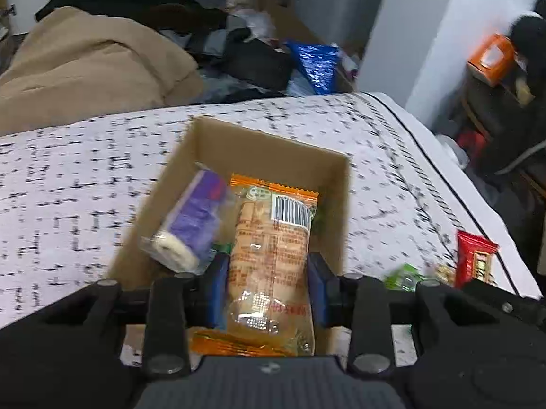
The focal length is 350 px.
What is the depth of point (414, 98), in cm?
87.6
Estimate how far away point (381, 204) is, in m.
0.41
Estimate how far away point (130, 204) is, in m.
0.35
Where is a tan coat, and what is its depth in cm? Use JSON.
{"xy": [93, 65], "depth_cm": 59.8}
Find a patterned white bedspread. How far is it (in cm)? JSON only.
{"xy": [36, 202], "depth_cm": 32.4}
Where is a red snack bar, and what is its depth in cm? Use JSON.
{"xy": [475, 256], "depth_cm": 18.9}
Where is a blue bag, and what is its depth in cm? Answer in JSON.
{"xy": [318, 62], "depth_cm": 111.1}
